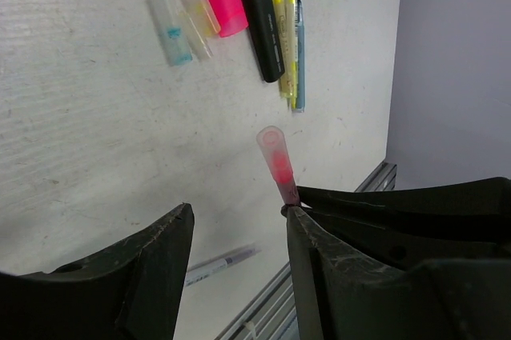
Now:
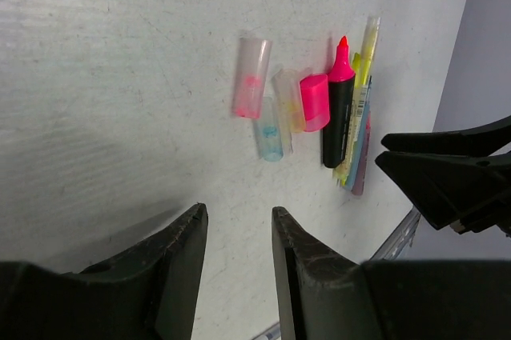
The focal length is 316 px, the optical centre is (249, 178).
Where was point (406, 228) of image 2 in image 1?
[383, 178]
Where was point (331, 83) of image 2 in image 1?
out of view
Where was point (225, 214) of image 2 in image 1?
[146, 113]
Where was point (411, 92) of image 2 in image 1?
[357, 26]
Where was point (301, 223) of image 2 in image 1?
[245, 143]
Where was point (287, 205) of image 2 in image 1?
[224, 121]
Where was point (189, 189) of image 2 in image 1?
[95, 77]
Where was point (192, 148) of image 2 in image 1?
[90, 33]
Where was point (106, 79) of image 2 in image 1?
out of view
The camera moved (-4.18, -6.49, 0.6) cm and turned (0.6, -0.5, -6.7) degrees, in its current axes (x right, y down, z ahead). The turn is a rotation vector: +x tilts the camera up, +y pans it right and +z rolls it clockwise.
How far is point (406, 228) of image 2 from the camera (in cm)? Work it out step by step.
Match in image 1: (383, 178)
Lens distortion: small
Corrected for the turn = (383, 178) rotated by (-0.6, 0.5, 6.7) degrees = (385, 197)
Parallax in y = 197 − 228 = -31 px
Pixels from centre = 197 − 178 = 19 px
Depth = (focal length × move down − pixels from centre × move ahead) / parallax = (316 × (-6.49) − 19 × 0.6) / (-31) = (-2050.84 − 11.4) / (-31) = -2062.24 / (-31) = 66.5 cm
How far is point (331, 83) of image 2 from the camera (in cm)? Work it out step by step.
Match in image 1: out of view, so can't triangulate
Estimated depth ≈ 21.8 cm
